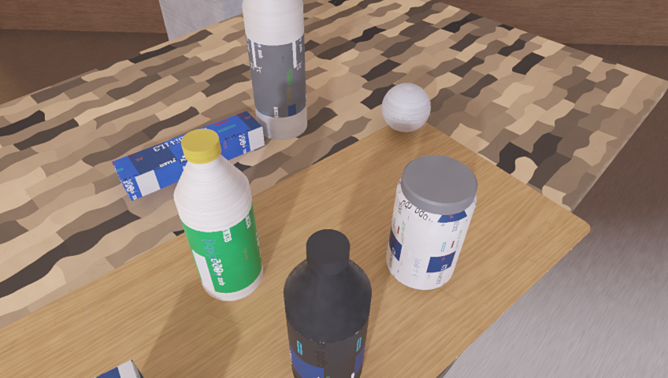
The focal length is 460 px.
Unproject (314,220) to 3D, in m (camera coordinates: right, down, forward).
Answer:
(-0.024, 0.038, 0.563)

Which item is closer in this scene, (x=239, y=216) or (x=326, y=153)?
(x=239, y=216)

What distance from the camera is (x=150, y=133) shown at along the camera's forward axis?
68.2 cm

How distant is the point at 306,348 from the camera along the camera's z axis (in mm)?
351

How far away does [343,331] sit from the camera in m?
0.328

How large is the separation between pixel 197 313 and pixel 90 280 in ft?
0.426

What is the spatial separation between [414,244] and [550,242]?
0.677 feet

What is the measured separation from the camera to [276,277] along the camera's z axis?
50.2 centimetres

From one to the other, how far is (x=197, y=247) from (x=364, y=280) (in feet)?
0.561

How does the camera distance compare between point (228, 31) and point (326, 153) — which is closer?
point (326, 153)

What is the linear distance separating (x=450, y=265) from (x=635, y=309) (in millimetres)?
1446

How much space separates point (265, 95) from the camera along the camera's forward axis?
625 mm

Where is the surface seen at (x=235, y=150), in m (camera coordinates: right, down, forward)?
(-0.137, -0.054, 0.637)

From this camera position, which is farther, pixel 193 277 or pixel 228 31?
pixel 228 31

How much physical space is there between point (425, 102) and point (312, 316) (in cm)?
41.6

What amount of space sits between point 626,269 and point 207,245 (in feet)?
5.714

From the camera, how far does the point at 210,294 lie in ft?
1.577

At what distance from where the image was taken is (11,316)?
18.27 inches

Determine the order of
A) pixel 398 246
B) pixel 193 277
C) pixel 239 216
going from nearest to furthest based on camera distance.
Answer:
1. pixel 239 216
2. pixel 398 246
3. pixel 193 277

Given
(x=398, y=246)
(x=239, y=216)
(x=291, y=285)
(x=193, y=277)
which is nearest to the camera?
(x=291, y=285)

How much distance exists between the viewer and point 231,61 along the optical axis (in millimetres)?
836

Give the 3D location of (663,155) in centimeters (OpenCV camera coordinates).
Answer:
(154.3, -15.7, 213.7)

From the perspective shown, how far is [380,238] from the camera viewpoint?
0.544 metres
